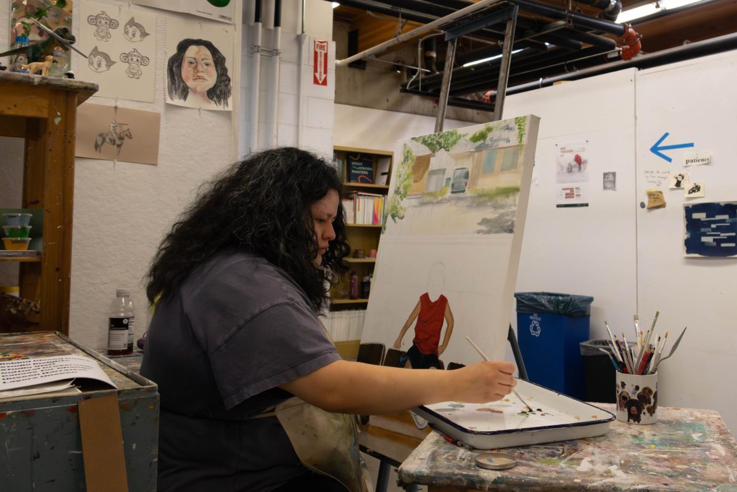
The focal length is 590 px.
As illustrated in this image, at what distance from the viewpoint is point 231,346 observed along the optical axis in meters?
1.05

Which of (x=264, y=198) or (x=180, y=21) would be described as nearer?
(x=264, y=198)

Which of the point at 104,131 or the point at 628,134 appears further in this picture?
the point at 628,134

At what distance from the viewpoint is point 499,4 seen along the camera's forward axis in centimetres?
238

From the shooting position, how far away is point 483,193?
1986 mm

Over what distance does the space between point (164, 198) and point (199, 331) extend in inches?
55.5

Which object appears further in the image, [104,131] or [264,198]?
[104,131]

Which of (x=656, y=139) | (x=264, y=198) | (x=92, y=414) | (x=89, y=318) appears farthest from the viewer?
(x=656, y=139)

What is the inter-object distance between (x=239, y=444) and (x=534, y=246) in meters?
2.87

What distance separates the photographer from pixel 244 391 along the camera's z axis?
3.38 feet

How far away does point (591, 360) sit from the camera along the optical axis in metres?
3.10

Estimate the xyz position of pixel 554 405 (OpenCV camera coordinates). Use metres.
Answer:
(0.44, 0.37, 1.38)

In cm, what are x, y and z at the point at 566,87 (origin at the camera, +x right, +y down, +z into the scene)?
(117, -94, 347)

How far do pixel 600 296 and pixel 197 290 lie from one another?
2737mm

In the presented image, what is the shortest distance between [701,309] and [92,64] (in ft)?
9.64

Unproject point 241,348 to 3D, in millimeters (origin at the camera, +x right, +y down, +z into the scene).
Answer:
(-226, 182, 1043)

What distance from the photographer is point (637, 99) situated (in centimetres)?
314

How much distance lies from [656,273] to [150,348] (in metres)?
2.69

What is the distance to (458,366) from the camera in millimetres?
1901

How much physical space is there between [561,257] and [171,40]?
8.01 feet

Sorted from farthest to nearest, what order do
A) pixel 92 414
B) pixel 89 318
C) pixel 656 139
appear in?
pixel 656 139 > pixel 89 318 > pixel 92 414

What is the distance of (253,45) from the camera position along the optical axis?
3.75 metres

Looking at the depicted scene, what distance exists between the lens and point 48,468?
839 mm
